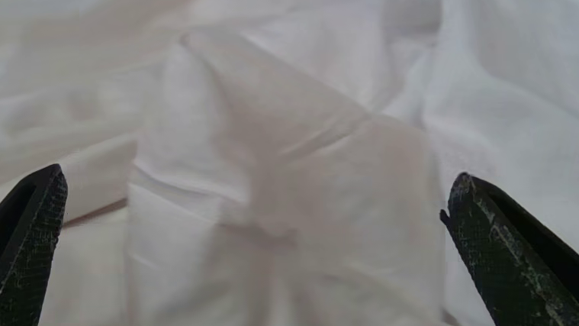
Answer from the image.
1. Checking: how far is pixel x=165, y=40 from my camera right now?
20.1 cm
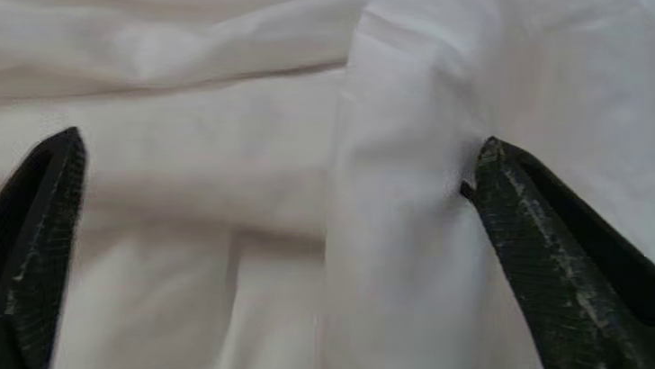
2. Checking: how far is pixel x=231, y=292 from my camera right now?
19.4 cm
